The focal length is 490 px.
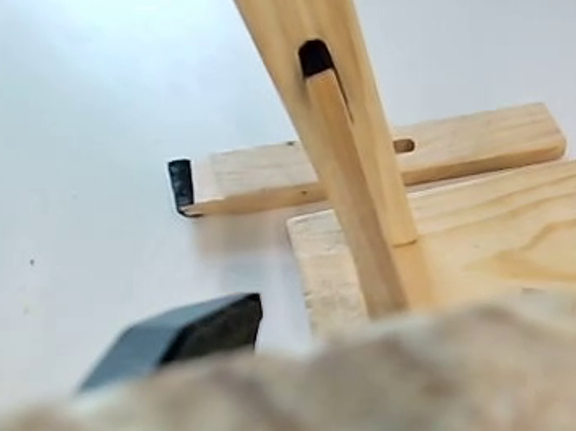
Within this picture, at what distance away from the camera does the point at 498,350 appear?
0.208ft

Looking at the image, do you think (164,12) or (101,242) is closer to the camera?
(101,242)

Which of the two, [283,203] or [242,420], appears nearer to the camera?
[242,420]

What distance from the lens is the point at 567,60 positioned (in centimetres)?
33.8

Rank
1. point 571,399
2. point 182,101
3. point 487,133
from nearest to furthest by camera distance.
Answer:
1. point 571,399
2. point 487,133
3. point 182,101

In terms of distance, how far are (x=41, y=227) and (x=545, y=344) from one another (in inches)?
12.16

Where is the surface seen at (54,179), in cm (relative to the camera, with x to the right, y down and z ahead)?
(-13.8, -1.9, 33.5)

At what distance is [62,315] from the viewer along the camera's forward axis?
0.926 ft

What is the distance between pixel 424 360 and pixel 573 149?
0.29 metres

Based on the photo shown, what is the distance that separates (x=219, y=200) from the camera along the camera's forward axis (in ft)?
0.96

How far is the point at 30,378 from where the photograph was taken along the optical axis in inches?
10.45

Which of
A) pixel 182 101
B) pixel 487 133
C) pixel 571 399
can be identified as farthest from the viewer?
pixel 182 101

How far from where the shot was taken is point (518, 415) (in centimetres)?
5.5

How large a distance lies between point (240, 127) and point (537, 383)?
299mm

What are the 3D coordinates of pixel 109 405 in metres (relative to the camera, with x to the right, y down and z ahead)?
(-0.023, 0.025, 0.066)

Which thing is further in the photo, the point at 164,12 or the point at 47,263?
the point at 164,12

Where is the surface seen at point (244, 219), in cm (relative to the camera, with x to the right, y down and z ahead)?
(-2.5, 0.3, 30.0)

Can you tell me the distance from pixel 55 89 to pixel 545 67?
334mm

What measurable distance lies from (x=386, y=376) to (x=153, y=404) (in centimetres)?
3.1

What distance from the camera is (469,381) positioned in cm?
6.1

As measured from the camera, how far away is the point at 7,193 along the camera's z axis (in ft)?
1.09

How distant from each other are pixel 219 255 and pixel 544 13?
29.7 centimetres

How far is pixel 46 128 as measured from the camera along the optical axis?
0.36 meters
